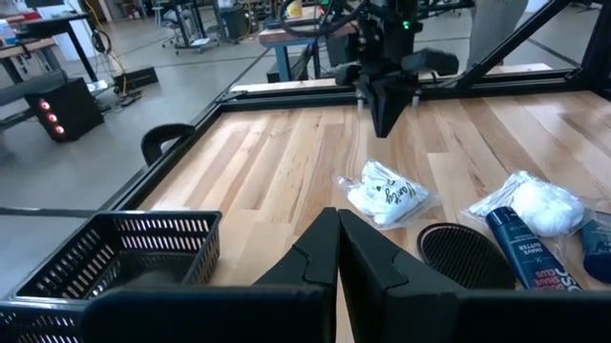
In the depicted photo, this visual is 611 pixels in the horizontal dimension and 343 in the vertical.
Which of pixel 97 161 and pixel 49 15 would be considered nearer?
pixel 97 161

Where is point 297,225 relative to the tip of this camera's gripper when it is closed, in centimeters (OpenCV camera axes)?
(-2.2, 4.2, 26.2)

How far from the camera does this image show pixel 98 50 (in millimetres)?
4002

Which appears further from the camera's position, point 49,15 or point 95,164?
point 49,15

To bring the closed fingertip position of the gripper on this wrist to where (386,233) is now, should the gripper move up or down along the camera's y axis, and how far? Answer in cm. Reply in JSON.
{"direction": "down", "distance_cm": 4.7}

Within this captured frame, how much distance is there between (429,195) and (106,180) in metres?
2.419

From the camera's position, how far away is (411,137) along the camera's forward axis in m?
0.507

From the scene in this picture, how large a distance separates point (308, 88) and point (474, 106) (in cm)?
34.7

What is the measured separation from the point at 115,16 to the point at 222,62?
2405 mm

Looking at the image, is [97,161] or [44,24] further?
[44,24]

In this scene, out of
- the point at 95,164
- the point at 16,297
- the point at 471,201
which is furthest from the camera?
the point at 95,164

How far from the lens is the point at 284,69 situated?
1660mm

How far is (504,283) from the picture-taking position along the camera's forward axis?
26.6 centimetres

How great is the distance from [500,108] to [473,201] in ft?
0.929

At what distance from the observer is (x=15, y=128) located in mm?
3409

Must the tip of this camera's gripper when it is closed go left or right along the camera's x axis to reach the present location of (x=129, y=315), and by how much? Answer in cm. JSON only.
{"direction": "left", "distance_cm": 3.1}

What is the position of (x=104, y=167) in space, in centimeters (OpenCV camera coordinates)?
(-157.2, -5.6, 237.7)

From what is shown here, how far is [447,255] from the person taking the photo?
0.982 feet

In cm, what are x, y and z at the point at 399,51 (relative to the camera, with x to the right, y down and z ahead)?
(11.2, -14.9, 37.4)

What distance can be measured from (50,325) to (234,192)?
239 mm

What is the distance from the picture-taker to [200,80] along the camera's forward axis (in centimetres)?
393.4

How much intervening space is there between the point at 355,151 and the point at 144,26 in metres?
6.525

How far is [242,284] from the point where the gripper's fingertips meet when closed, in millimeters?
231

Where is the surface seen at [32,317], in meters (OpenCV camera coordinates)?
(-0.228, 0.119, 0.255)

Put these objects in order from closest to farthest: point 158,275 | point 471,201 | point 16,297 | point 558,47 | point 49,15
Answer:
1. point 16,297
2. point 158,275
3. point 471,201
4. point 558,47
5. point 49,15

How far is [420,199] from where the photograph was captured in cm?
35.9

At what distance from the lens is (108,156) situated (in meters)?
2.532
